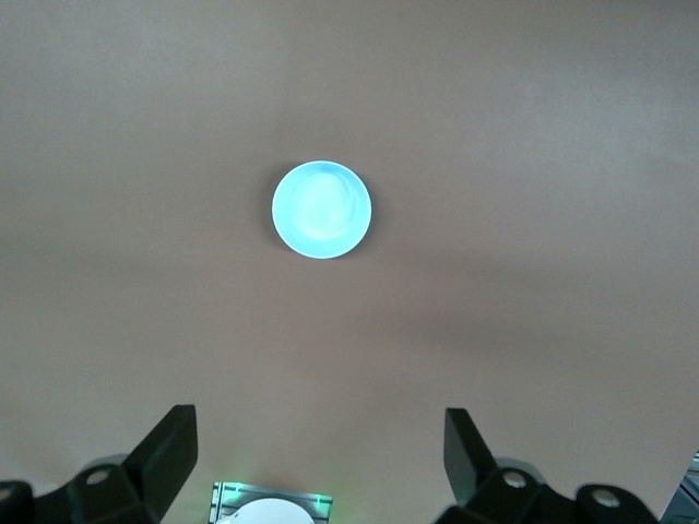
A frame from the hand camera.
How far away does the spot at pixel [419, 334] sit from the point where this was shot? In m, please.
Looks like 0.610 m.

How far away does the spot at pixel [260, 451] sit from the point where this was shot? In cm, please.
That's 66.0 cm.

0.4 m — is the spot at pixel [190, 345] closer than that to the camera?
no

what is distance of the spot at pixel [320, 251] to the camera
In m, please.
0.539 m from the camera.

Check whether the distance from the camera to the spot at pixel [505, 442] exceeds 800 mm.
no

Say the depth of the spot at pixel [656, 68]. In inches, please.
The spot at pixel [656, 68] sits about 20.4 in away.

